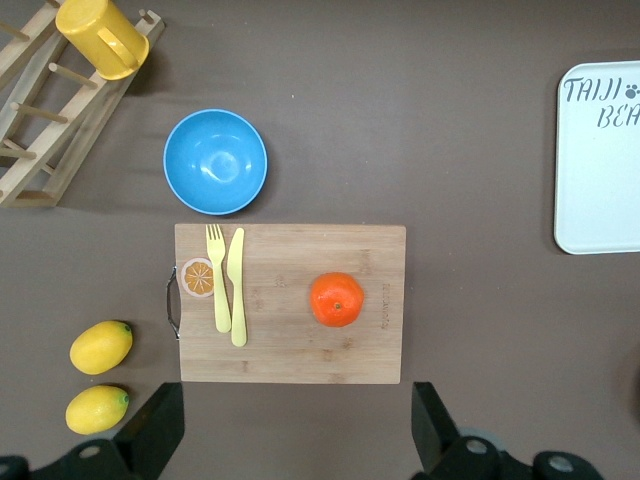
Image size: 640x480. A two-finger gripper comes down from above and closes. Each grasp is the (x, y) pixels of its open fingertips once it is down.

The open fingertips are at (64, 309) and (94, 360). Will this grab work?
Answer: No

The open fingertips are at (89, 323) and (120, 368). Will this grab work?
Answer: Yes

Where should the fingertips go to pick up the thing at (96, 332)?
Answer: [[87, 321], [123, 368]]

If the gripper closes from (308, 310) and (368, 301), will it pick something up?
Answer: Yes

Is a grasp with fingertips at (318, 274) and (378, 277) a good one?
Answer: No

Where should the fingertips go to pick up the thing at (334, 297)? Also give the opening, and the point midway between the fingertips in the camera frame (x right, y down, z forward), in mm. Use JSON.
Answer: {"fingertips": [[305, 302], [369, 292]], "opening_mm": 90, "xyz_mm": [20, 73, 532]}

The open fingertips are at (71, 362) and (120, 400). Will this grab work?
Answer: No

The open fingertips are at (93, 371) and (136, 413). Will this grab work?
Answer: No

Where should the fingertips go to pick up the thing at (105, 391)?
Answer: [[78, 386], [122, 427]]

